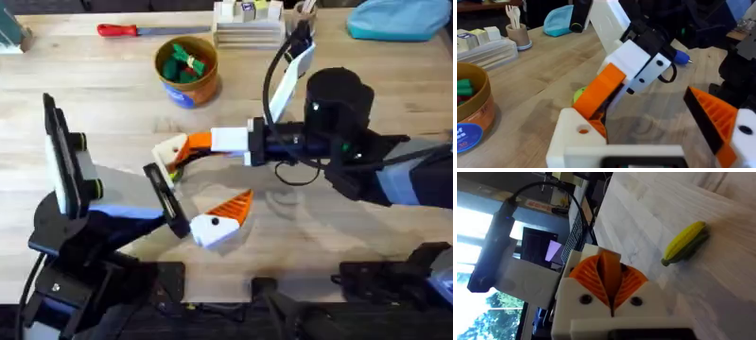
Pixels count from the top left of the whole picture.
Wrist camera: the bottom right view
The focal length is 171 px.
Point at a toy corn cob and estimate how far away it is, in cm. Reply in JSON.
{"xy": [685, 242], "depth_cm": 26.4}
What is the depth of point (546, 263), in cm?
209.9
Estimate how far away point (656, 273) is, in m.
0.353
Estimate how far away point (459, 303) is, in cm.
325.6
